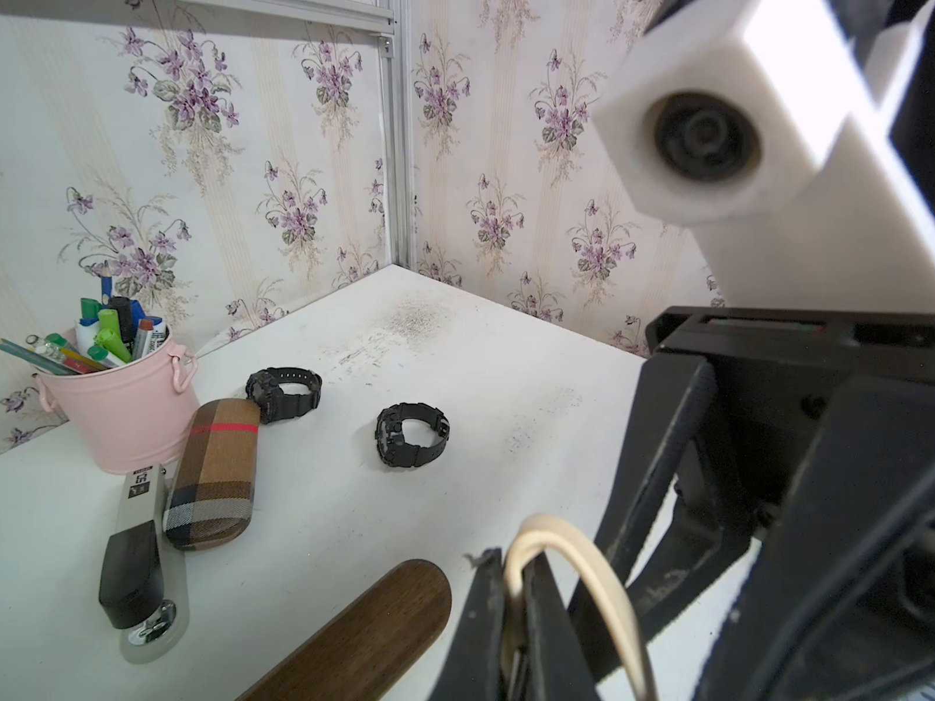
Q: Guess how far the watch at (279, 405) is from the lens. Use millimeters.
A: ~434 millimeters
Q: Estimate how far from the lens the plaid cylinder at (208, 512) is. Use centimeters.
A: ~33.1 centimeters
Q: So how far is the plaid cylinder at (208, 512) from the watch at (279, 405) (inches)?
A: ~4.9 inches
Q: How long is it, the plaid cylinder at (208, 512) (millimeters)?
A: ~147 millimeters
